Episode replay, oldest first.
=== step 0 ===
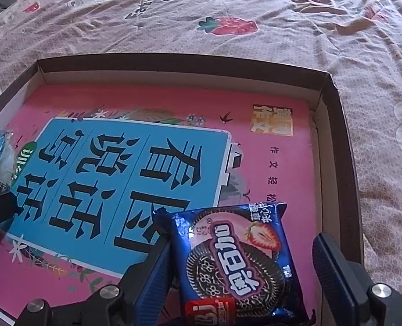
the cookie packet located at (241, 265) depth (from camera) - 102 millimetres
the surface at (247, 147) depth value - 179 millimetres
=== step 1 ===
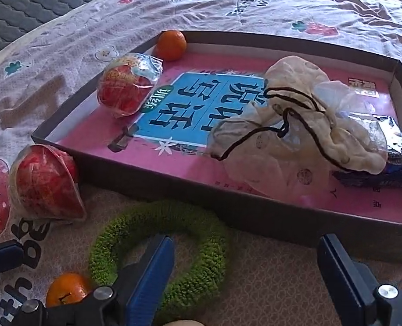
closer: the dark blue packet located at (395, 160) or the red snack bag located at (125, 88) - the dark blue packet
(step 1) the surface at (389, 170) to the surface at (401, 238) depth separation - 29 millimetres
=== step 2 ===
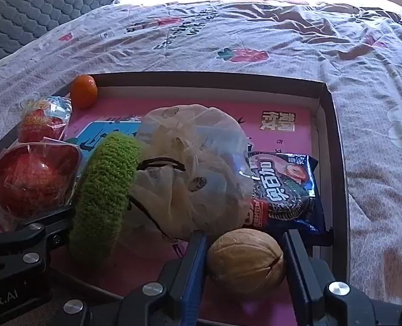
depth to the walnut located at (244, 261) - 97 millimetres
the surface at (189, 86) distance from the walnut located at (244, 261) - 217 millimetres
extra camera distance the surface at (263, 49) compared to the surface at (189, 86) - 105 millimetres
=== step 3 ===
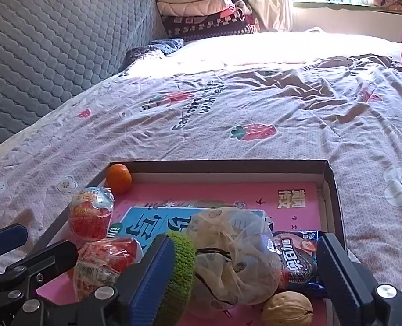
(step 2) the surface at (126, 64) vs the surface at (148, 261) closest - the surface at (148, 261)
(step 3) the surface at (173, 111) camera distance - 545 millimetres
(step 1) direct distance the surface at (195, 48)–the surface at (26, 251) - 287 millimetres
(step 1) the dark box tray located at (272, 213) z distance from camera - 126 millimetres
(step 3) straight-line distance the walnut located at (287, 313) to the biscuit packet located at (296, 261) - 46 millimetres
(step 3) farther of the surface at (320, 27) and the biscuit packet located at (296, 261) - the surface at (320, 27)
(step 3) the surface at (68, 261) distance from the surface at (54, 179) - 308 millimetres
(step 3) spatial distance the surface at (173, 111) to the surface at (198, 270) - 419 millimetres
